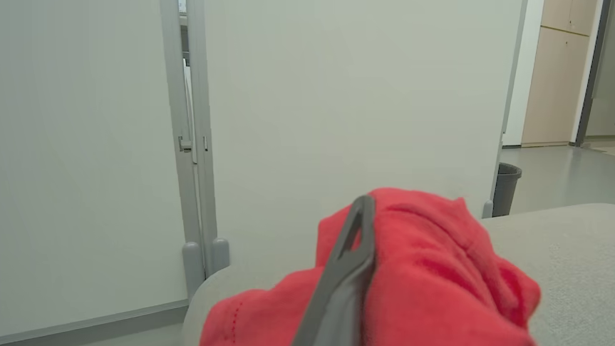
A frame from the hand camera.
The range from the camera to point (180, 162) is 87.7 cm.
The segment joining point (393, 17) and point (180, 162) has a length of 66.8 cm.
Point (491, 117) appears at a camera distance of 112.7 cm.
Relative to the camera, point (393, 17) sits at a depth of 93.6 cm.
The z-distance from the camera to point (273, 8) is 84.7 cm.
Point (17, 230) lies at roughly 81.1 cm from the camera.
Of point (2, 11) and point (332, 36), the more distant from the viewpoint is point (332, 36).
